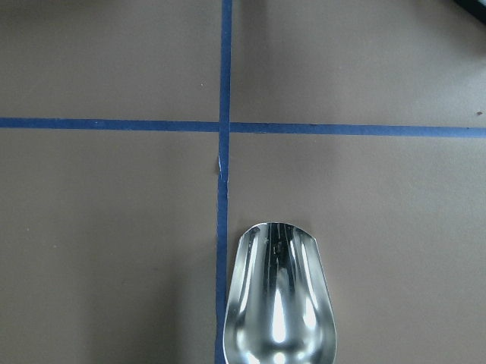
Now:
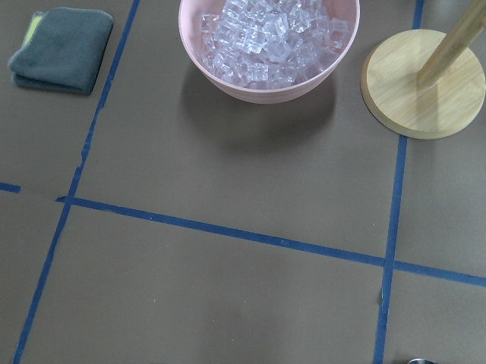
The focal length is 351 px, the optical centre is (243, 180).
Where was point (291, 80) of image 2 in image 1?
out of view
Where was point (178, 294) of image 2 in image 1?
out of view
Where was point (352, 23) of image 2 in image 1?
out of view
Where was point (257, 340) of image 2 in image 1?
[85, 240]
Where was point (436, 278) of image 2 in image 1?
[276, 134]
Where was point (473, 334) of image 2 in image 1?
[319, 185]
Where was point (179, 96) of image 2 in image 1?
out of view
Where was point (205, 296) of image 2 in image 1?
[12, 203]
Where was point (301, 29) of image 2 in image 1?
out of view
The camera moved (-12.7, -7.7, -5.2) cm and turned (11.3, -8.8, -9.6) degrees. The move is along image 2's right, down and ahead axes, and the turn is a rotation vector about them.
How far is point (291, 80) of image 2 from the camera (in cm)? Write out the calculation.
Same point in image 1: out of view, so can't triangulate
Estimated depth ~ 40.2 cm
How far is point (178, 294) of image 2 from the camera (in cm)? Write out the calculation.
Same point in image 1: out of view, so can't triangulate
Estimated depth ~ 40.8 cm
